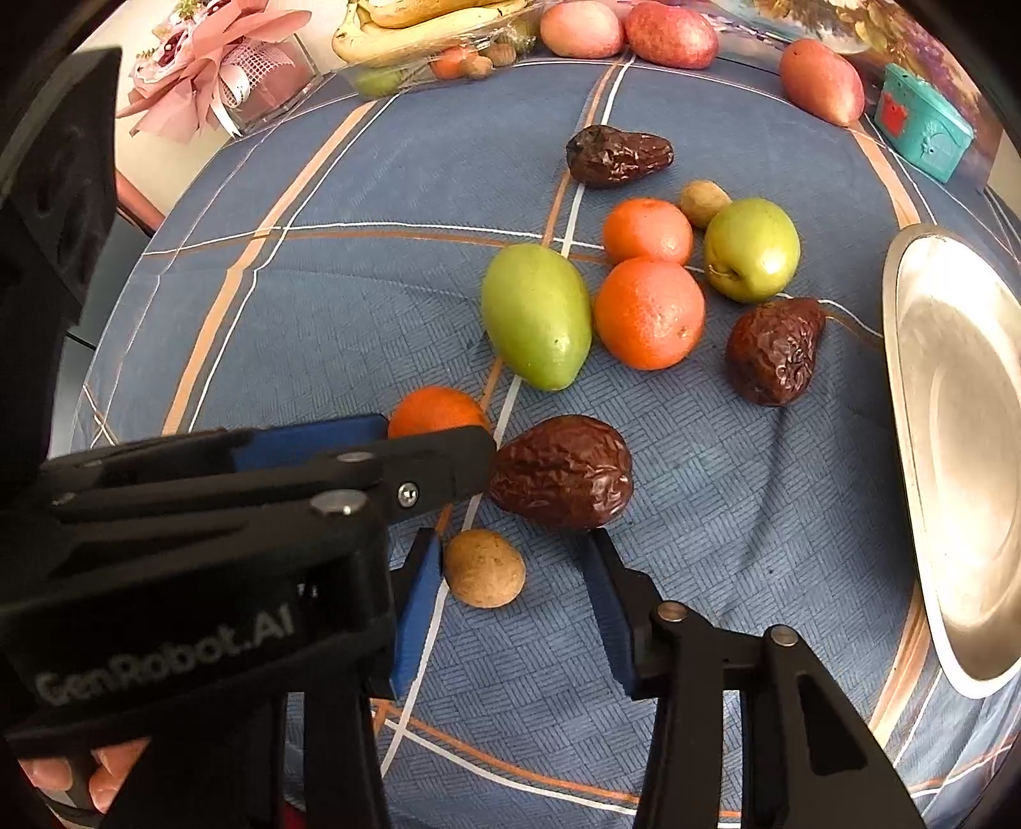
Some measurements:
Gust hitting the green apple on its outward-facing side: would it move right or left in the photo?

left

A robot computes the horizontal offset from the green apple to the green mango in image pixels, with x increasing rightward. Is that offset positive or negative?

negative

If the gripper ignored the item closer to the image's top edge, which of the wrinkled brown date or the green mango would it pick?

the wrinkled brown date

